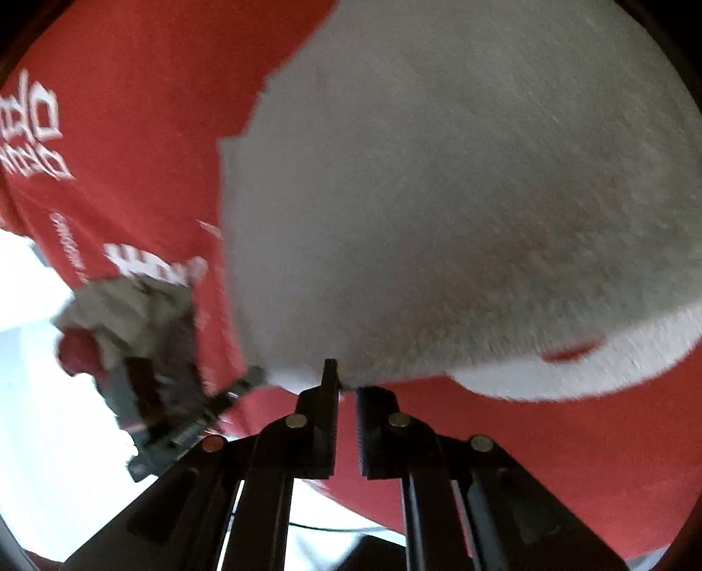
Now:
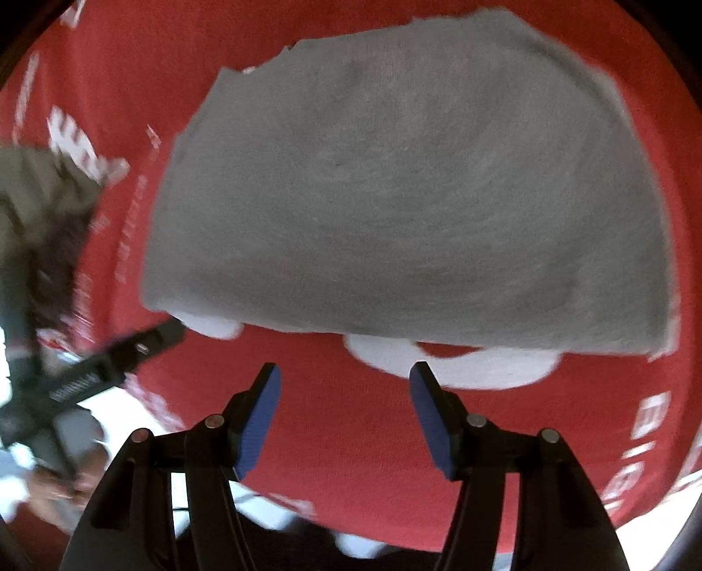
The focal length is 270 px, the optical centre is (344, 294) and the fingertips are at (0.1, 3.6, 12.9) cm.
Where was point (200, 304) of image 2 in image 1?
[294, 353]
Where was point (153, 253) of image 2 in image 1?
[244, 325]
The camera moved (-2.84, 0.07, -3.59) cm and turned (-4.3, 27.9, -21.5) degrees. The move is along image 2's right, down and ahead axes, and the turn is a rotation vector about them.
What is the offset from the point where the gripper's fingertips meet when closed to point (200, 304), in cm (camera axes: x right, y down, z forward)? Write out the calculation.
Match in image 1: (294, 353)
Lens distortion: too large to triangulate
Depth ≈ 19.2 cm
Right of the camera ≈ -11.4 cm
Down from the camera ≈ 0.8 cm
From the fingertips = (right, down, depth) − fingertips = (-11.4, 0.8, 19.2) − (0.1, 3.6, 12.9) = (-11.5, -2.8, 6.3) cm
Between the fingers? no
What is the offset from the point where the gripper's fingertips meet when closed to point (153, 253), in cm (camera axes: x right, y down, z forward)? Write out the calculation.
Match in image 1: (244, 325)
Lens distortion: too large to triangulate
Depth ≈ 21.6 cm
Right of the camera ≈ -19.0 cm
Down from the camera ≈ -4.1 cm
From the fingertips = (right, down, depth) − fingertips = (-19.0, -4.1, 21.6) − (0.1, 3.6, 12.9) = (-19.1, -7.7, 8.7) cm
Between the fingers? no
